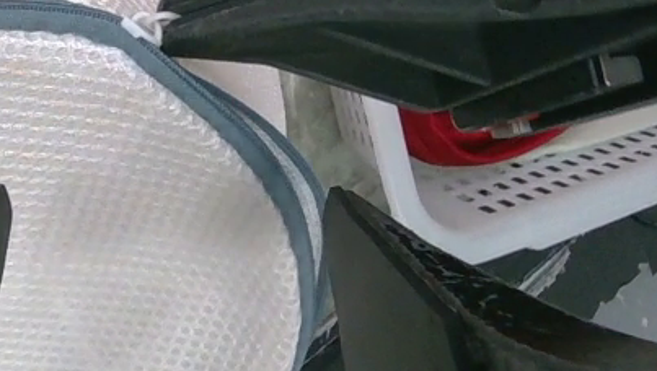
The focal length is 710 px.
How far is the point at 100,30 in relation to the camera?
156mm

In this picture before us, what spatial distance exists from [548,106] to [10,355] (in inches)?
6.28

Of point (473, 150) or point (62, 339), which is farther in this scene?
point (473, 150)

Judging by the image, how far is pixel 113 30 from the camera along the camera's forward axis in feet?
0.515

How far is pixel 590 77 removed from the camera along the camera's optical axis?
0.162m

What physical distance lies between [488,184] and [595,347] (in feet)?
0.905

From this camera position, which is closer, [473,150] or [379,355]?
[379,355]

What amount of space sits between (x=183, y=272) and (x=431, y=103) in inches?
3.15

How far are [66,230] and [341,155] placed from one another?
228 mm

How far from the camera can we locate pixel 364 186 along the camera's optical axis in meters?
0.402

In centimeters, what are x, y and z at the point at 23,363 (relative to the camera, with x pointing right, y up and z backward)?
(-8.9, -5.3, -19.9)

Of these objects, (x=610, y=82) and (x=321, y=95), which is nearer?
(x=610, y=82)

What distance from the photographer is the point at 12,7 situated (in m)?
0.156

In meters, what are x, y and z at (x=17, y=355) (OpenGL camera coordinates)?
(-0.090, -0.050, -0.197)

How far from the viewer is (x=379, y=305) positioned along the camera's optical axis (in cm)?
11.1

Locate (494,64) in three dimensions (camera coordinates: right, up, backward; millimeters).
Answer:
(38, 29, -173)

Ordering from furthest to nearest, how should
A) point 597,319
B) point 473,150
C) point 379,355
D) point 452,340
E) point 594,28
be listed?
point 597,319
point 473,150
point 594,28
point 379,355
point 452,340

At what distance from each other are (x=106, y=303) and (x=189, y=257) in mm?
29

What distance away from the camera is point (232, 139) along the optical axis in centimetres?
17.3

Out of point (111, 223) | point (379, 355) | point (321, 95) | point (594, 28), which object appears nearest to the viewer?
point (379, 355)

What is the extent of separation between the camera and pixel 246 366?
20.4 cm

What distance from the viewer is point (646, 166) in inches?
13.90
